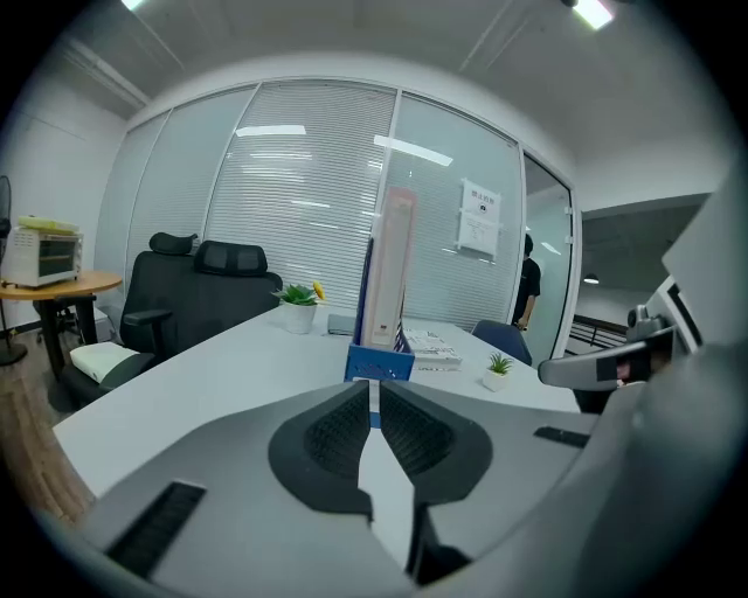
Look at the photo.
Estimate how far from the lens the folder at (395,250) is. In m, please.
0.194 metres.

